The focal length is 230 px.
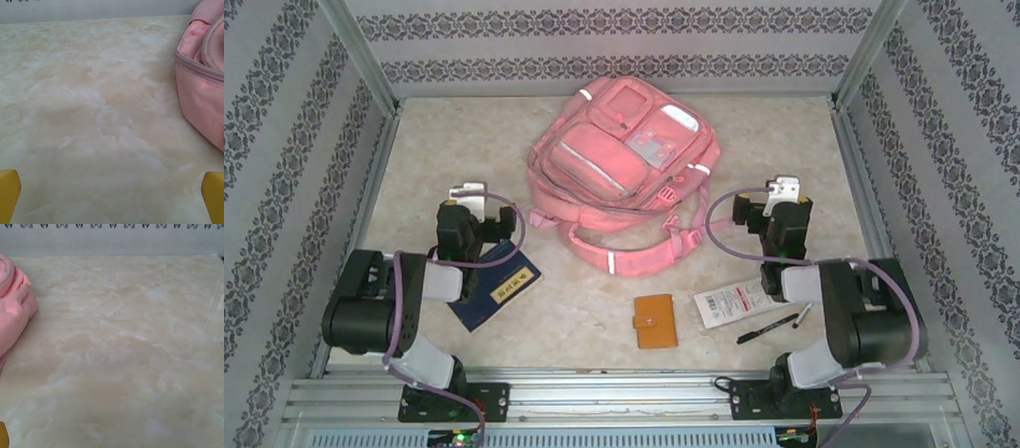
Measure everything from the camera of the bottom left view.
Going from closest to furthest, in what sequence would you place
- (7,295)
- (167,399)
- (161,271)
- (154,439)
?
(154,439)
(167,399)
(7,295)
(161,271)

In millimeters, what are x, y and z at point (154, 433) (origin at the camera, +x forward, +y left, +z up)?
(183, -35, -79)

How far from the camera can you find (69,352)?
0.814 feet

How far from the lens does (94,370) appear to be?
0.753ft

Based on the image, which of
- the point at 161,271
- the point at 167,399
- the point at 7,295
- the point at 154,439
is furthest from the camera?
the point at 161,271

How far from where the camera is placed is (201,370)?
0.760 ft

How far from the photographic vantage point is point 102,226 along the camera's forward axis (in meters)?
0.418

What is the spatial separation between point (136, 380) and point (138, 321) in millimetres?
91

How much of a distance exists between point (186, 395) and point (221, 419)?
0.035m

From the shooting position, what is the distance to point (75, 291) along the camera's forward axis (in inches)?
13.18

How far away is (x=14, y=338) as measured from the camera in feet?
0.743

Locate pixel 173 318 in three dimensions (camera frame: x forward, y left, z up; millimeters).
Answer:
(294, -79, 22)

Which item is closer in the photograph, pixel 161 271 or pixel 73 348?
pixel 73 348

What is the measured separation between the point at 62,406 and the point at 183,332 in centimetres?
16.3

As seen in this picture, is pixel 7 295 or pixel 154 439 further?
pixel 7 295

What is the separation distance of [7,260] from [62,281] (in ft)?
0.301

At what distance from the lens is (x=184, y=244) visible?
451 millimetres

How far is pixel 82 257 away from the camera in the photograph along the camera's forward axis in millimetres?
414

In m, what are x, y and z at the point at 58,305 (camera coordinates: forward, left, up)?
(0.309, 0.070, 0.039)

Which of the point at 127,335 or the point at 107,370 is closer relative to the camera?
the point at 107,370

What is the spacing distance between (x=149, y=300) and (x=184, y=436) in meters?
0.193

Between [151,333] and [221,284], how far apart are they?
0.177 meters

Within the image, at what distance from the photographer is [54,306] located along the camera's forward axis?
0.307 m
